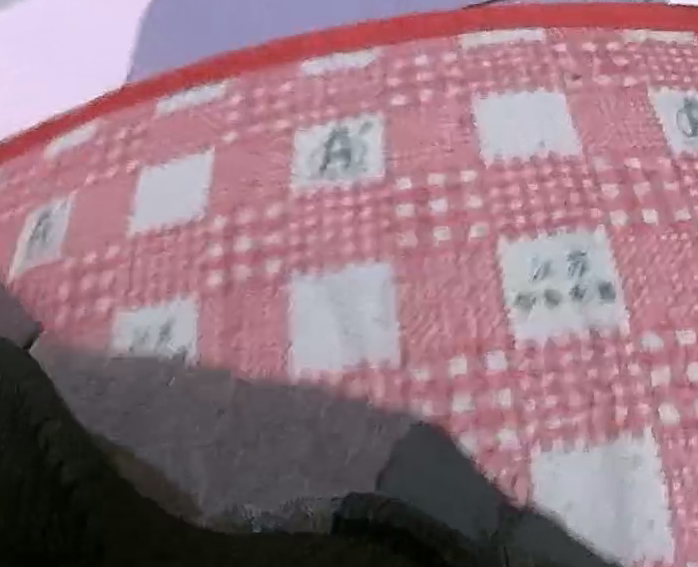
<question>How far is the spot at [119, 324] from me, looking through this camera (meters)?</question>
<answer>0.227 metres</answer>
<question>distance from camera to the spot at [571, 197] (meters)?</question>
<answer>0.214 metres</answer>
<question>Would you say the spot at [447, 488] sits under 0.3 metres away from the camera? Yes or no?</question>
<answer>yes</answer>
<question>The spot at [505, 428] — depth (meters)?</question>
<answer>0.176 metres</answer>
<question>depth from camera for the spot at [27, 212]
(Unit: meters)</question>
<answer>0.280 metres</answer>
